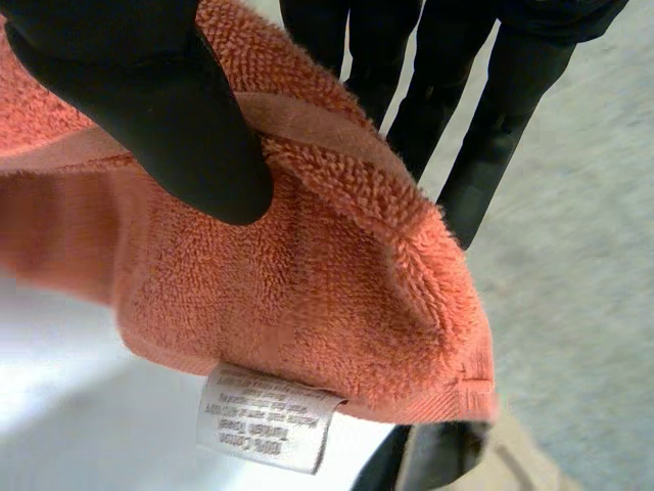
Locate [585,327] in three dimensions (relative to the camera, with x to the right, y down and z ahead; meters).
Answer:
(0.369, 0.121, 0.562)

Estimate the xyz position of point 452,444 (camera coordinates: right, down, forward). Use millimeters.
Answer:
(115, 181, 359)

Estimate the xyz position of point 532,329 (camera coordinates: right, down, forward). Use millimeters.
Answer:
(314, 132, 600)

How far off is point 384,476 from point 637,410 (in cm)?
43.6

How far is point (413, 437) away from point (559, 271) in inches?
13.98

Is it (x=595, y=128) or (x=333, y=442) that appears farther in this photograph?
(x=595, y=128)

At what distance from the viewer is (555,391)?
604 millimetres

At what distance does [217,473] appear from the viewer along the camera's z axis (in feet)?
0.867

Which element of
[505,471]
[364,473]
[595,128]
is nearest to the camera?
[505,471]

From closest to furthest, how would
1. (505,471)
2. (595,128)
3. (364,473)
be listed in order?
(505,471), (364,473), (595,128)

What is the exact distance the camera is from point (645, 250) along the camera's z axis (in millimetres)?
502

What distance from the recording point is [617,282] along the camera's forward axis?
0.528 meters

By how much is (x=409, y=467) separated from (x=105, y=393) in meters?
0.235

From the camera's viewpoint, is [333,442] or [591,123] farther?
[591,123]

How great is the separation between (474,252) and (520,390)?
0.234 m

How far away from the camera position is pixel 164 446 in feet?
0.828

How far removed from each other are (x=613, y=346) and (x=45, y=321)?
65.3 cm

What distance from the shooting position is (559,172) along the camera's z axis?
1.741 ft

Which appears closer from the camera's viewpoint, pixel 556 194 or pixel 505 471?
pixel 505 471

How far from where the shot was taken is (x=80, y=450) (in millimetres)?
224

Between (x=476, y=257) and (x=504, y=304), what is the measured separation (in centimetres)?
8.3

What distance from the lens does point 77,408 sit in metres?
0.233

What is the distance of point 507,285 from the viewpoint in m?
0.601
